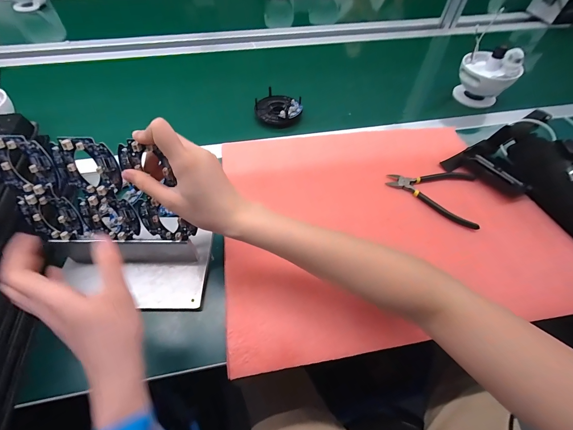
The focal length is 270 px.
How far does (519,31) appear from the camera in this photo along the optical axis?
109.4cm

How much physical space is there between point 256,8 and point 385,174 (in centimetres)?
104.2

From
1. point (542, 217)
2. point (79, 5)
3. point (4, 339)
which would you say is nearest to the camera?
point (4, 339)

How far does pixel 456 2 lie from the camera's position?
85.0 centimetres

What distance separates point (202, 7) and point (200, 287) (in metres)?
1.307

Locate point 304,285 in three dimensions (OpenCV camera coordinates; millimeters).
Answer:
(25, 96, 360)

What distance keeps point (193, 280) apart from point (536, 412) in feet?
1.171

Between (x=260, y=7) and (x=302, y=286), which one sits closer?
(x=302, y=286)

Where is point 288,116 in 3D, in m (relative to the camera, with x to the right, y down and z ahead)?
(0.005, -0.205, 0.558)

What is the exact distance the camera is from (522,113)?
22.21 inches

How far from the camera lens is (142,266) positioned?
0.376 m

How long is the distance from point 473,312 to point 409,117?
3.527ft

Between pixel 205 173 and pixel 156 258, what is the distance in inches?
7.50

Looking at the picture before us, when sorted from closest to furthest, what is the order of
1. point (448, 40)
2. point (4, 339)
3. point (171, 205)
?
1. point (171, 205)
2. point (4, 339)
3. point (448, 40)

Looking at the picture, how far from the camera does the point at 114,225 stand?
12.81 inches

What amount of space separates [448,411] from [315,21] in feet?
4.567

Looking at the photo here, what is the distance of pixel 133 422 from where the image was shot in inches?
8.63

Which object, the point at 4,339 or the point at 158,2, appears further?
the point at 158,2

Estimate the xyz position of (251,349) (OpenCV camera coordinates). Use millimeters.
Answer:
(-43, 163, 322)

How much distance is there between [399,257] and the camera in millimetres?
272

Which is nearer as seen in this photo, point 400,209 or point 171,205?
point 171,205

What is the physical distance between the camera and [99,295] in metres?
0.232

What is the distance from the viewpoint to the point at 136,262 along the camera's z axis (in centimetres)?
37.8
